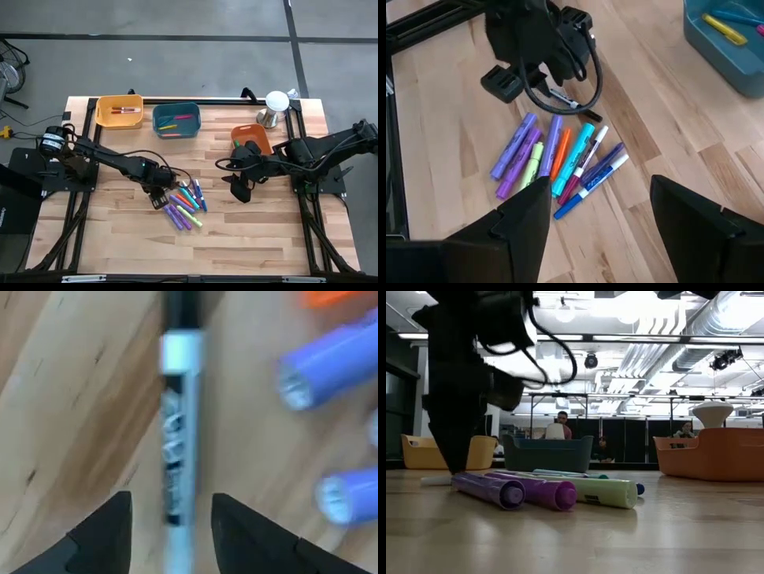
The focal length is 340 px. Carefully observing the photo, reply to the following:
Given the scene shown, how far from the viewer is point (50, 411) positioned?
0.333 feet

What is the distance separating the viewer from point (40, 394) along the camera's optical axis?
0.327 feet

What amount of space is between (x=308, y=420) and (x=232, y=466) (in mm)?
31

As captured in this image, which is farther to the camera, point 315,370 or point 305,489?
point 305,489

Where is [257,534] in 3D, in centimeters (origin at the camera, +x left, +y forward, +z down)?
(-1.5, 7.8, 2.3)

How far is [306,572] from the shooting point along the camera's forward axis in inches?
2.46

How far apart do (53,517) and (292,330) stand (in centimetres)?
9.9

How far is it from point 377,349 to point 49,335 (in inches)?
3.74

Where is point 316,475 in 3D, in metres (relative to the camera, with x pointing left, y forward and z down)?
(-0.045, 0.130, 0.016)

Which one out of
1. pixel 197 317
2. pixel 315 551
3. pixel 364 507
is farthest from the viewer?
pixel 364 507

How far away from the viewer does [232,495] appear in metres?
0.123

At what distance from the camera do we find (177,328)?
0.320ft

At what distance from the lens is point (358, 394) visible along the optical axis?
0.414 ft

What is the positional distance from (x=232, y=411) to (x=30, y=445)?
0.066 m

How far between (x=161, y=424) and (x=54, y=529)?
0.051 meters

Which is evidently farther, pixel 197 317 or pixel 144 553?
pixel 144 553

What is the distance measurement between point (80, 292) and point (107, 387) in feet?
0.092

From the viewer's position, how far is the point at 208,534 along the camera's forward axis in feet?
0.409

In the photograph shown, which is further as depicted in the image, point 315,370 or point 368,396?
point 368,396

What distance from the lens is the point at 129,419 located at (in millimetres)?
108

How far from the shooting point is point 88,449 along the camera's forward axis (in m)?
0.107

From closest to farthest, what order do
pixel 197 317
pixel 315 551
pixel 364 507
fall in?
1. pixel 315 551
2. pixel 197 317
3. pixel 364 507

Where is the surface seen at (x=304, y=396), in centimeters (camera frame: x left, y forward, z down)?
(-3.4, 10.7, -1.1)
